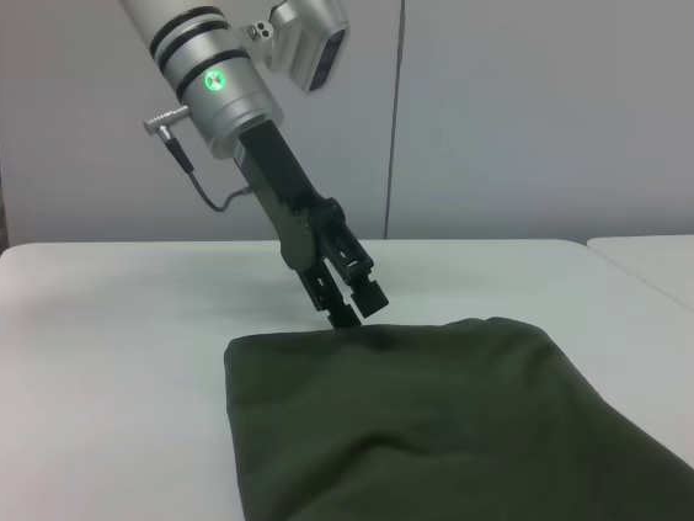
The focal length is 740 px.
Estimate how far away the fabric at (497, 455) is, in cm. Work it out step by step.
True span: about 23.7 cm
Edge pixels: (236, 455), (672, 455)
Span in the image = 672 - 236 = 436 px
Depth = focal length * true span / span in the image = 740 * 23.7 / 436 = 40.2 cm
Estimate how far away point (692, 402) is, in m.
0.494
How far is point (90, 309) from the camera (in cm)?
58.0
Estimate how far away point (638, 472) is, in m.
0.401
